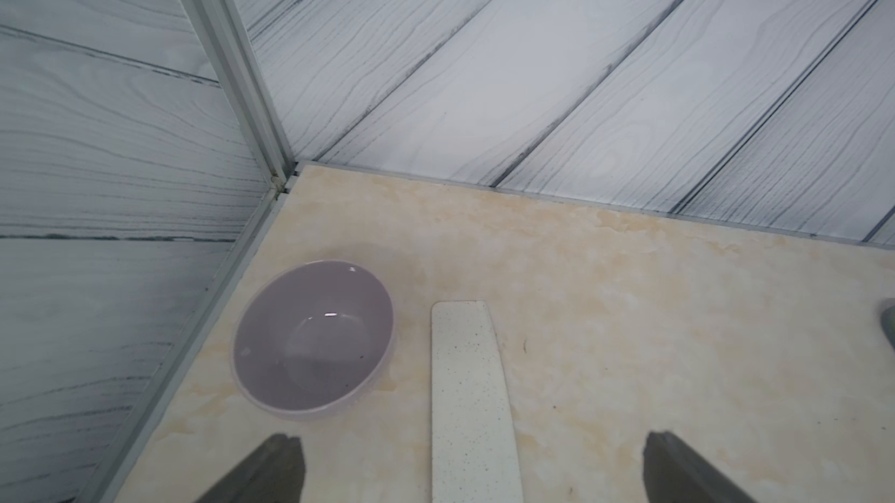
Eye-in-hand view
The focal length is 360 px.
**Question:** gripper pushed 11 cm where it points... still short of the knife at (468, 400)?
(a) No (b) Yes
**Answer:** b

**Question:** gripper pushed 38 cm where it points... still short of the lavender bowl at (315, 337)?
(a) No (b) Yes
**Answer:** a

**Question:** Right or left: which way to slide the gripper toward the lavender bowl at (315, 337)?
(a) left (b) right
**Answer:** a

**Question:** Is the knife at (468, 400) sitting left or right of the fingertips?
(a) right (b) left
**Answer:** a

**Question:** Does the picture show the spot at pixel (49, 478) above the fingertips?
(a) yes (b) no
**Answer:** b

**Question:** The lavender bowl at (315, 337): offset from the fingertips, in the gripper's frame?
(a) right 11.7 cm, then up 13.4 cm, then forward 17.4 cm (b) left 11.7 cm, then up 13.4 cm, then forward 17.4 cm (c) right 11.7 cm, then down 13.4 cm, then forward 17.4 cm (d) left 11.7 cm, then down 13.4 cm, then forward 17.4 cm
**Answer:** d

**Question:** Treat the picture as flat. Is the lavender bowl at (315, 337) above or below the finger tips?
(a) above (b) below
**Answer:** a

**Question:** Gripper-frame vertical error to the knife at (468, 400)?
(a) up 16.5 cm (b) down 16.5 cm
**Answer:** b

